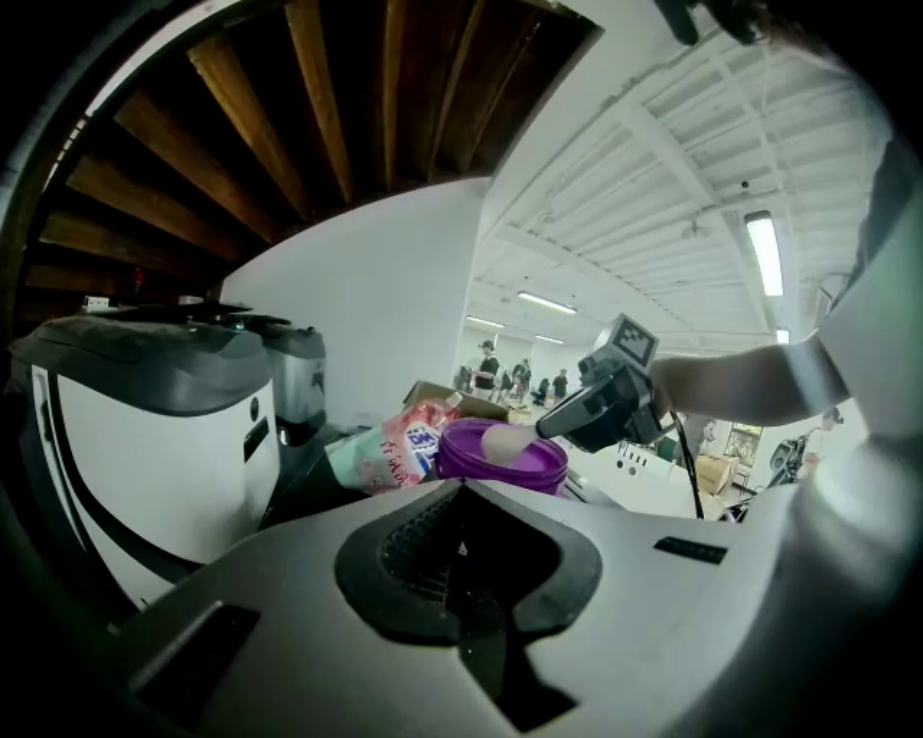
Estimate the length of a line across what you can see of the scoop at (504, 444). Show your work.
True size ≈ 5.7 cm
Endpoints: (482, 444), (530, 444)
Size in pixels = 530 - 482 = 48 px
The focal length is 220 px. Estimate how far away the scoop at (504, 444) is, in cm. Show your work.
Distance = focal length × true size / size in pixels = 220 × 5.7 / 48 = 26.1 cm
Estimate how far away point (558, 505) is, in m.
0.070
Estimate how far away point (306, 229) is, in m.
1.095
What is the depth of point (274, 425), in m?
0.505
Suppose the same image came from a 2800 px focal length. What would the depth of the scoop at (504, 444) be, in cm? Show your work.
Distance = focal length × true size / size in pixels = 2800 × 5.7 / 48 = 332.5 cm
